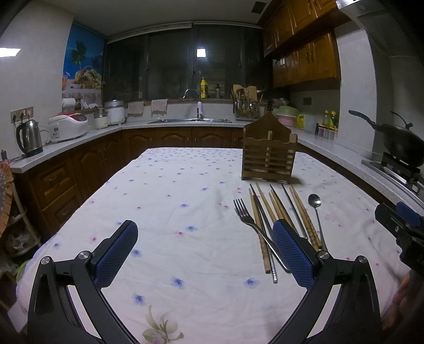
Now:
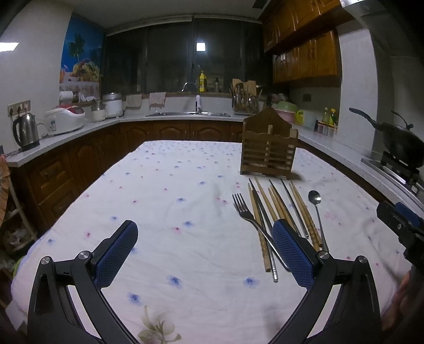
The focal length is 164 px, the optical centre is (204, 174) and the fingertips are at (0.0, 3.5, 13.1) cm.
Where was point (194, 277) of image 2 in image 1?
[195, 277]
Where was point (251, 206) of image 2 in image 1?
[251, 210]
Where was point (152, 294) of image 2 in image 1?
[153, 293]
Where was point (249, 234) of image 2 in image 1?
[250, 236]
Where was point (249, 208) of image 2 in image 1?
[249, 212]
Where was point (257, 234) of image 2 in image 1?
[257, 237]
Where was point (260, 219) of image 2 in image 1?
[260, 222]
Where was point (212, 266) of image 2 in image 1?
[214, 267]
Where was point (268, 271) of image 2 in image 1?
[267, 273]
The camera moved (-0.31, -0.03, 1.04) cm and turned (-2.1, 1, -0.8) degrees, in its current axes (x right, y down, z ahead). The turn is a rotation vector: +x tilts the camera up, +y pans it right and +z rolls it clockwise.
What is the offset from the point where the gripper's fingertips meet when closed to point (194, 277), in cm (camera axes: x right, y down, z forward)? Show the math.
In image 1: (195, 277)
Lens distortion: too large to triangulate
Depth by eye ≈ 16.3 cm
Right of the camera ≈ -1.1 cm
Down from the camera ≈ 12.0 cm
Offset = (right, down, depth) − fingertips = (-1.1, 12.0, 16.3) − (0.0, 3.5, 13.1) = (-1.1, 8.5, 3.2) cm
Between the fingers? no
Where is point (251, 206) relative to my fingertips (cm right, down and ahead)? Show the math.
In image 1: (251, 210)
Lens distortion: small
Without the rotation = (251, 210) rotated by (2.1, -1, 0.8) degrees = (247, 204)
Parallax in x = 247 − 251 = -4 px, too small to triangulate
Depth by eye ≈ 29.9 cm
Right of the camera ≈ 9.0 cm
Down from the camera ≈ 6.2 cm
Offset = (right, down, depth) − fingertips = (9.0, 6.2, 29.9) − (0.0, 3.5, 13.1) = (9.0, 2.7, 16.8) cm
Between the fingers? no
